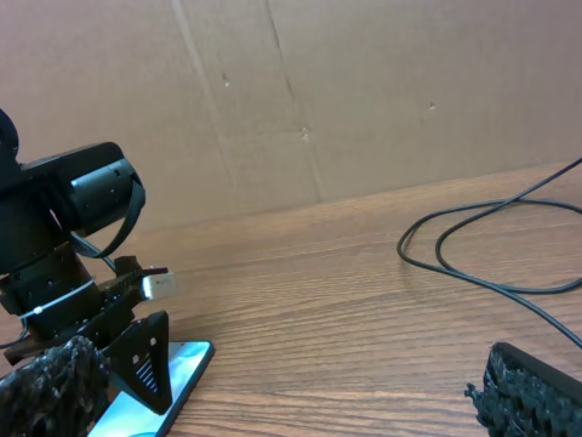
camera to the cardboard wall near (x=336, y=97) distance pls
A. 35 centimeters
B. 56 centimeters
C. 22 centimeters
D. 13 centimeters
B.
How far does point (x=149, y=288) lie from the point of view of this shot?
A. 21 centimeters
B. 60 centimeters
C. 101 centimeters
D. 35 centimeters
D.
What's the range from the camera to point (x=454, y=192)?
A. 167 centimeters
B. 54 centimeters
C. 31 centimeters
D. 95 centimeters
B.
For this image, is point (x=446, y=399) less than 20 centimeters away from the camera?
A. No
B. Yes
A.
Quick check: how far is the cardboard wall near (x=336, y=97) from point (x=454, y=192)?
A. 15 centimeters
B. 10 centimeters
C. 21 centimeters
C.
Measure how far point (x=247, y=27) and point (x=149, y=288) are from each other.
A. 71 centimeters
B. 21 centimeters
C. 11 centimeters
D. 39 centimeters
D.
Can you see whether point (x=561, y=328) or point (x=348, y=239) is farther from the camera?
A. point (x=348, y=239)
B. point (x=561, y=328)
A.
